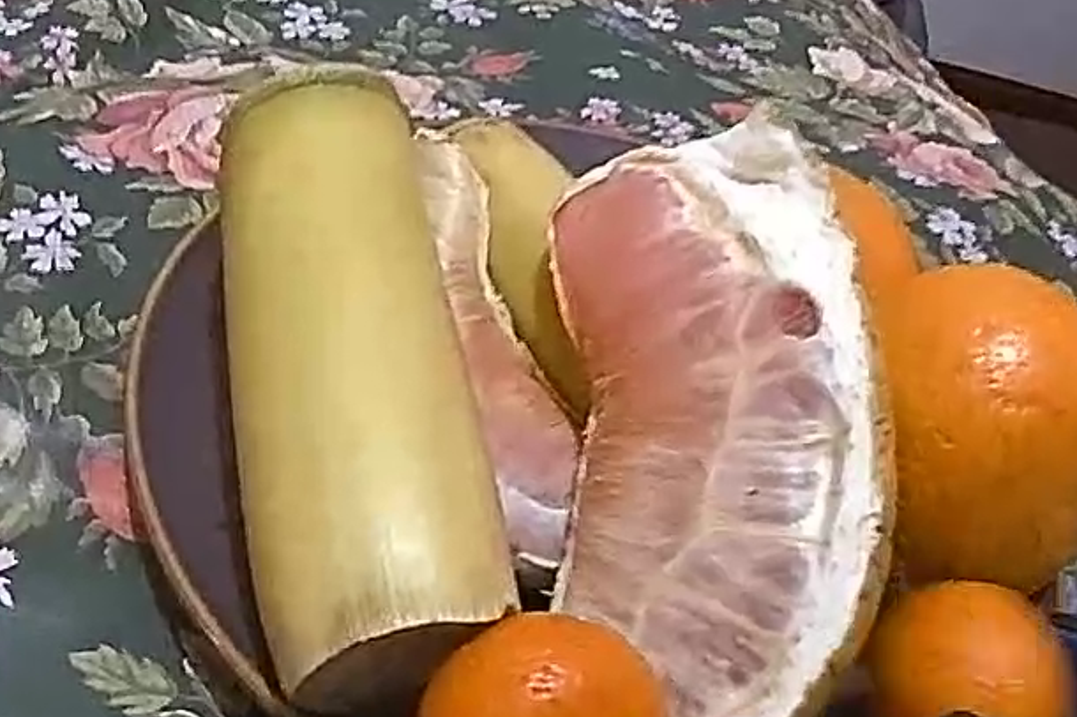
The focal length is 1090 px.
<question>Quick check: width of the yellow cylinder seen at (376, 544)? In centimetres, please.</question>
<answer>About 3.5 centimetres.</answer>
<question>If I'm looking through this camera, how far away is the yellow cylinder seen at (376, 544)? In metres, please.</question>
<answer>About 0.143 metres.</answer>
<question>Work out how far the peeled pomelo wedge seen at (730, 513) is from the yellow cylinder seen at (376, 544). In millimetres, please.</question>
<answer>About 53 millimetres.</answer>
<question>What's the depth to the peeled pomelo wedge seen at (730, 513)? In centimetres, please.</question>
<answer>About 15.6 centimetres.</answer>
